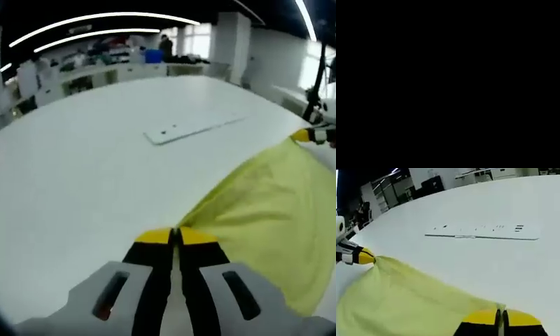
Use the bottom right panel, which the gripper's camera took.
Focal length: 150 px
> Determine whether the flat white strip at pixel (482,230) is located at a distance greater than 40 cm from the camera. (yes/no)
No.
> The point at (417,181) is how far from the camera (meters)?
2.87 m.
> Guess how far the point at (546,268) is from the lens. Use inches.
6 in.
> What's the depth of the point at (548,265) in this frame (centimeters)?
15 cm.
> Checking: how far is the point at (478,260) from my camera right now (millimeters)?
218 mm.
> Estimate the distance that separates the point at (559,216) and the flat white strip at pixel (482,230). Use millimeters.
164 mm.
